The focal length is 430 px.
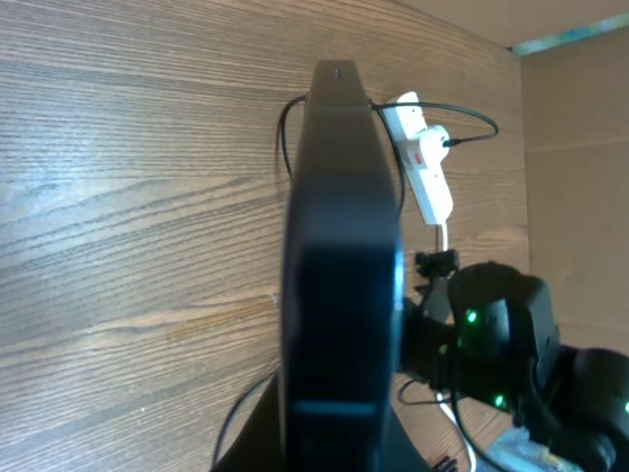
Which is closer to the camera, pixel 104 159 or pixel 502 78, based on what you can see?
pixel 104 159

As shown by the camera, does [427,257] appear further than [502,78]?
No

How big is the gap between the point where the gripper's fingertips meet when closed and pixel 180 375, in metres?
0.346

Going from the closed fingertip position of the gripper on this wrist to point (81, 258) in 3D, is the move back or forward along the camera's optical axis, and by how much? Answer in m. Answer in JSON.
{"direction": "forward", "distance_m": 0.248}

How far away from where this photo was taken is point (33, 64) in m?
0.320

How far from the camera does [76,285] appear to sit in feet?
1.116

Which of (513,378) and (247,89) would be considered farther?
(247,89)

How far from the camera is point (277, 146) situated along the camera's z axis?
0.482m

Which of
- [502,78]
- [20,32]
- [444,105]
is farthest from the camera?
[502,78]

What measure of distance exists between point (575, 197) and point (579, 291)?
204 mm

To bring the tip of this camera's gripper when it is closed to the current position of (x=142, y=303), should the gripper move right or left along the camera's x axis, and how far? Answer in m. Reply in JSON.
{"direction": "left", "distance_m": 0.151}

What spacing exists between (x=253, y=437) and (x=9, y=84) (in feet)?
1.177

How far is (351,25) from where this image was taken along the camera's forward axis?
56.8cm

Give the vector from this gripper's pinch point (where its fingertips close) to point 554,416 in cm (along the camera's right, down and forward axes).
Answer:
(17.7, 9.7, 21.4)

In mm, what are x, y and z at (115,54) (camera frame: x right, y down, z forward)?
(-171, -156, 362)

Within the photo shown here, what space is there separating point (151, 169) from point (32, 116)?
99 mm

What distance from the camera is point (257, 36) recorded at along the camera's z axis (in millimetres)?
463

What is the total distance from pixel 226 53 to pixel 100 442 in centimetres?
38.3

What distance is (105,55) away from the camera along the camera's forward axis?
1.167ft

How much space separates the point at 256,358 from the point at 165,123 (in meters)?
0.258

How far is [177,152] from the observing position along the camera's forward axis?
401 millimetres

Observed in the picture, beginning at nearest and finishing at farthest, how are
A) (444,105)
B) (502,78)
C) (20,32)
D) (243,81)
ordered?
(20,32)
(243,81)
(444,105)
(502,78)

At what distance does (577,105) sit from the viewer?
88.4cm

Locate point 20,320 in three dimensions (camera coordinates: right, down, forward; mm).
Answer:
(-221, 64, 313)

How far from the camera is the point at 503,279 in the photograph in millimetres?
329

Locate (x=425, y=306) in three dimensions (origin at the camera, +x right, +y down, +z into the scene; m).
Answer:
(0.111, 0.071, 0.431)

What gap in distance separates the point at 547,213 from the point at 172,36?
860 millimetres
